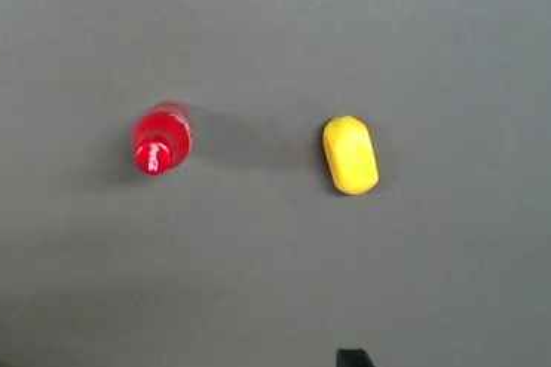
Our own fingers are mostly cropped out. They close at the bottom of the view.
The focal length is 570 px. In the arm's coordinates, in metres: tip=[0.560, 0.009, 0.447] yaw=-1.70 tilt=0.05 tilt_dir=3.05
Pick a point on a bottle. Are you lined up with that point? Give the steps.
Bottle: at (162, 137)
Where the gripper would land: (187, 147)
Error right in the picture ≈ -0.021 m
Error up in the picture ≈ 0.014 m
Picture right, in the arm's axes = (cos(yaw), sin(yaw)) = (cos(-1.70), sin(-1.70)) = (-0.129, -0.992)
Picture up, in the arm's axes = (-sin(yaw), cos(yaw)) = (0.992, -0.129)
Move = error right × picture right + error up × picture up = -0.021 × (-0.129, -0.992) + 0.014 × (0.992, -0.129) = (0.017, 0.019) m
New position = tip + move = (0.560, 0.009) + (0.017, 0.019) = (0.577, 0.028) m
Distance to move = √(0.017² + 0.019²) = 0.025 m
Lined up (within 0.02 m)? 0.025 ≥ 0.02, so no
